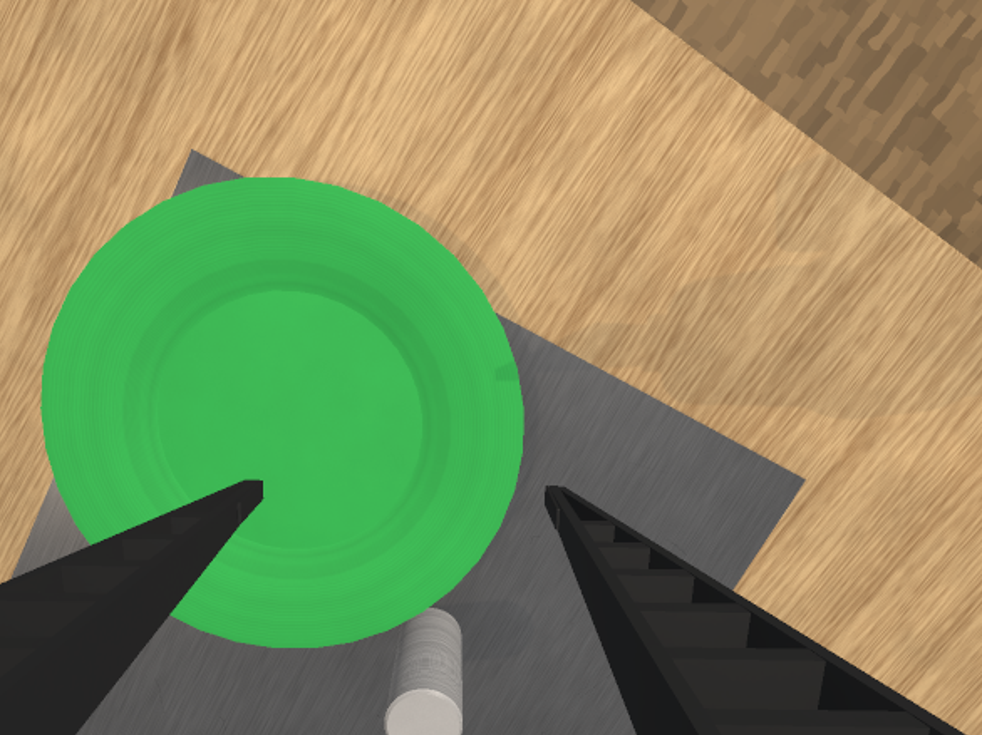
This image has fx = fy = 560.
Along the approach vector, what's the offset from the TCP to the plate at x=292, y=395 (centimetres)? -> Approx. 12.4 cm.
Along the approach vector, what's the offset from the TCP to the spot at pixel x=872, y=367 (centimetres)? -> Approx. 12.8 cm.
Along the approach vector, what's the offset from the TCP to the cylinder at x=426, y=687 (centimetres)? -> Approx. 6.5 cm.
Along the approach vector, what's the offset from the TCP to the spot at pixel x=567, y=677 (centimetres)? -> Approx. 12.3 cm.
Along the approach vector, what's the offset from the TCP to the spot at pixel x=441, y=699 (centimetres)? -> Approx. 6.3 cm.
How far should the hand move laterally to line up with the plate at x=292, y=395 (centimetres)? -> 6.1 cm to the left.
